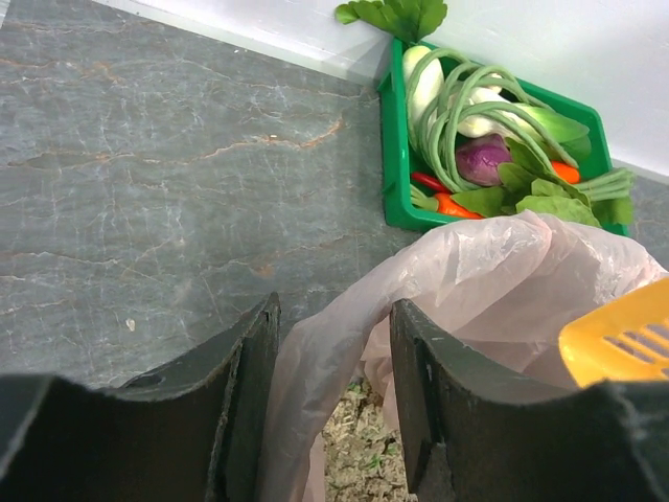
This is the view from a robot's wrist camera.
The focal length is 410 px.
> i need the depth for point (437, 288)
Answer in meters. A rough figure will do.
0.15 m
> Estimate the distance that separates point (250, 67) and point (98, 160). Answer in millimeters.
200 mm
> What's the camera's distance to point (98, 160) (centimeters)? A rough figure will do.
37 cm
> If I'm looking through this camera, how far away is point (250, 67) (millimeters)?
471 mm
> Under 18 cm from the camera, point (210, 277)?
nope
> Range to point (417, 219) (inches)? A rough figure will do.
17 in
